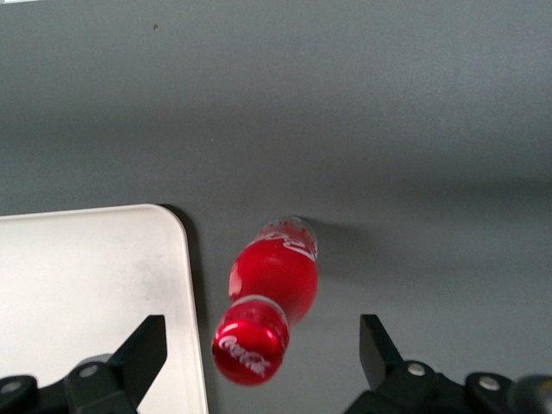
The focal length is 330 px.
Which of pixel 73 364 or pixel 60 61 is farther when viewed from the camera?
pixel 73 364

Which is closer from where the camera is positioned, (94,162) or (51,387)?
(51,387)

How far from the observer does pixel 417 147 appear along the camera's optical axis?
0.915 ft

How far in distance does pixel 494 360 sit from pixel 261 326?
28.4cm

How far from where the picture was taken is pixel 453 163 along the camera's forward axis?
27.8cm

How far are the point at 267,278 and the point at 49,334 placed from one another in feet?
0.954

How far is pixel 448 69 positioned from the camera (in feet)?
0.887

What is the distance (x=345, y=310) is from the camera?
299mm

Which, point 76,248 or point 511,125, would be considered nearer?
point 511,125

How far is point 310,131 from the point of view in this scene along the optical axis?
28.4cm

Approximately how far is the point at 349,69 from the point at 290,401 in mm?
305

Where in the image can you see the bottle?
(274, 279)

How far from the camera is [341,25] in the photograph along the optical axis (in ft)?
0.895

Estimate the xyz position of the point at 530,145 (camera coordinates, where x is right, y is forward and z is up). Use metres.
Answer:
(0.207, 0.272, 0.052)

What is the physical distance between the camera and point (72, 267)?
1.027 feet

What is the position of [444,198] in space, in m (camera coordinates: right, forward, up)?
(0.140, 0.282, 0.007)

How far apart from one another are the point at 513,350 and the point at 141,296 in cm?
34.1

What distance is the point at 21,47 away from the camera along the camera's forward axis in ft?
0.963
